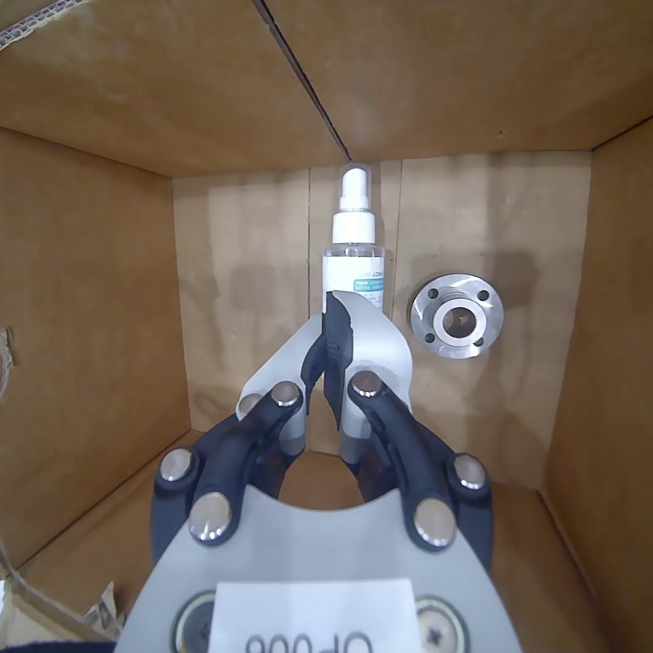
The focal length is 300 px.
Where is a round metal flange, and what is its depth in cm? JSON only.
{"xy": [457, 311], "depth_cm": 18.1}
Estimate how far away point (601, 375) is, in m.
0.15
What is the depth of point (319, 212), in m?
0.21
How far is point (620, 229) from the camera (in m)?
0.14
